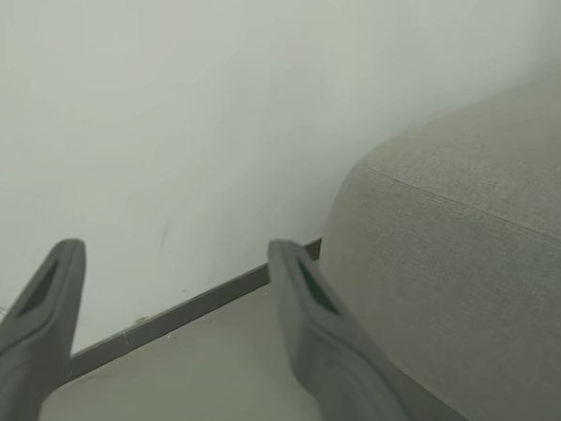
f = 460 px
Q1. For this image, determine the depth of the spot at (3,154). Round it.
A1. Roughly 53 centimeters.

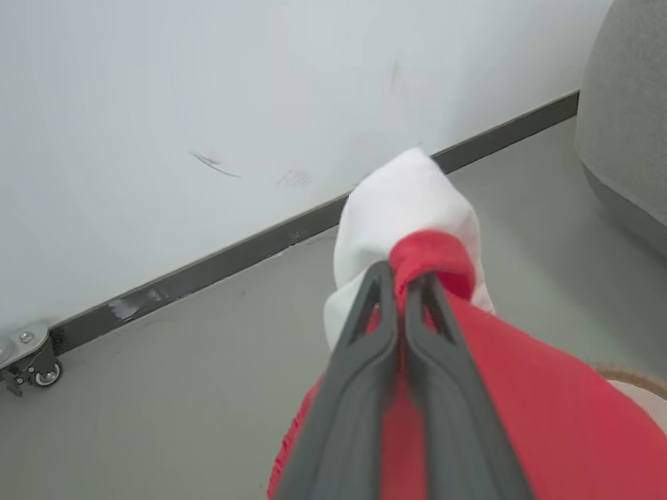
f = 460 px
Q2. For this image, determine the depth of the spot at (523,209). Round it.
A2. Roughly 66 centimeters.

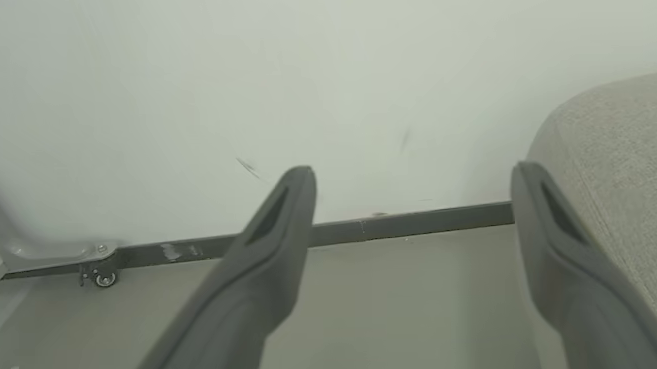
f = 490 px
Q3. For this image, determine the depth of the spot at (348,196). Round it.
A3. Roughly 86 centimeters.

